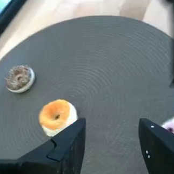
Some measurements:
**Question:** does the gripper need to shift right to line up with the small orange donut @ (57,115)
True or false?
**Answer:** false

